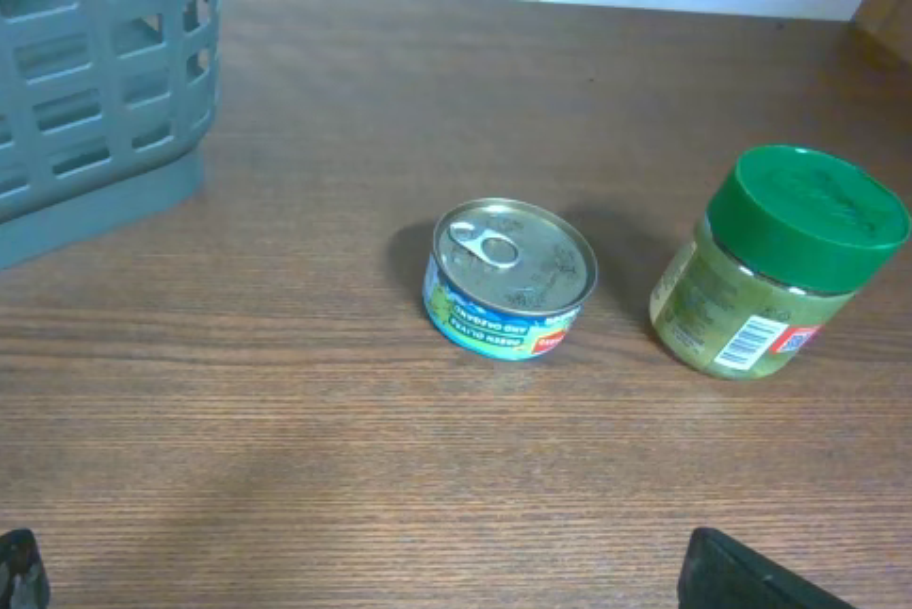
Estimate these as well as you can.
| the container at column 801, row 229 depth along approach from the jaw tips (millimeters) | 151 |
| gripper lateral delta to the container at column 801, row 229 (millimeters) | right 160 |
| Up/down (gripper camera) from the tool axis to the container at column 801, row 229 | up |
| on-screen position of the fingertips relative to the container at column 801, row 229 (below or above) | below |
